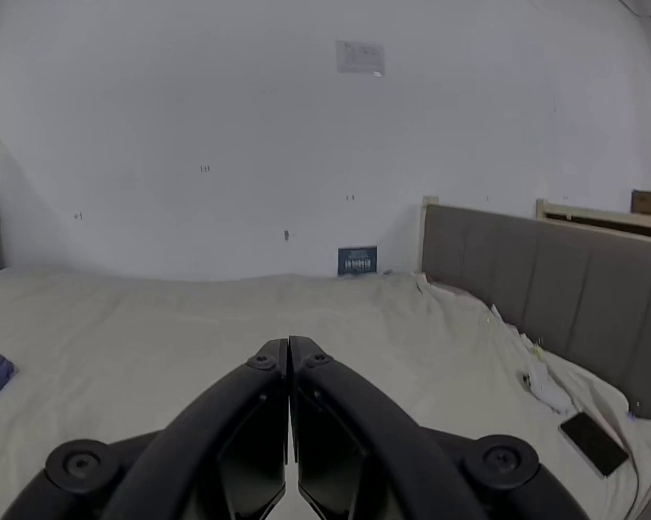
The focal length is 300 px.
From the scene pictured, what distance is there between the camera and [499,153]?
4.345ft

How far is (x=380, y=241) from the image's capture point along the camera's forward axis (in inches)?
51.49

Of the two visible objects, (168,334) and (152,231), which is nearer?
(168,334)

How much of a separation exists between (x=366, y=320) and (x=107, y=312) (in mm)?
765

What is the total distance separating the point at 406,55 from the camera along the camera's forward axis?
1122 mm

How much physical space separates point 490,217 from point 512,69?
1.169 metres

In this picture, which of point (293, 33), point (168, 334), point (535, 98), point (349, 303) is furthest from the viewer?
point (535, 98)

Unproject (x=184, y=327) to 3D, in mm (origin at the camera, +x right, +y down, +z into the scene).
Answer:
(-370, 193, 731)

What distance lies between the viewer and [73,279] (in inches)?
37.25

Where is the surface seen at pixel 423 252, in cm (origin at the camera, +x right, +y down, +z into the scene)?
(41.3, -2.3, 121.2)

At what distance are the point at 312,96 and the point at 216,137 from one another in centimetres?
43.7

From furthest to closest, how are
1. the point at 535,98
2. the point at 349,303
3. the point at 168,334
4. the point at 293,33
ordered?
the point at 535,98, the point at 293,33, the point at 349,303, the point at 168,334

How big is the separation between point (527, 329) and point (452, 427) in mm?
365

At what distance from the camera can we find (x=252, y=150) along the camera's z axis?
1.117 metres

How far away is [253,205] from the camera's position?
3.844 feet

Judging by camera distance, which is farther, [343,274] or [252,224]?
[343,274]

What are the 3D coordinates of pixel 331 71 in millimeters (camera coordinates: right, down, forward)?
(41, -797, 1089)

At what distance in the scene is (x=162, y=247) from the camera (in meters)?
1.142

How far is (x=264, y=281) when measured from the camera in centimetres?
116.2

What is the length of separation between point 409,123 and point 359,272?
0.705 meters

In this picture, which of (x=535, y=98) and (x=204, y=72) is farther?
(x=535, y=98)

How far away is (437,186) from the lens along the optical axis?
4.258 ft

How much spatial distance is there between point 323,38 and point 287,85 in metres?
0.286
